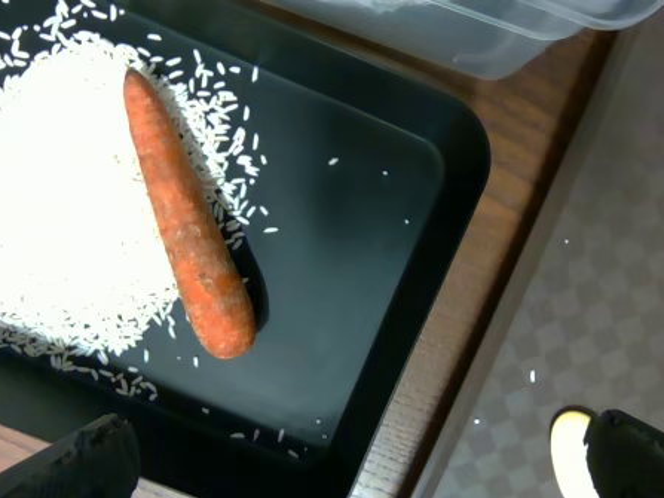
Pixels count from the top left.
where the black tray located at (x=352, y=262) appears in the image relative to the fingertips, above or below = above
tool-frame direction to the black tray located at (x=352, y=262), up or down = down
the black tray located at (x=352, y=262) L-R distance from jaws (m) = left by 0.002
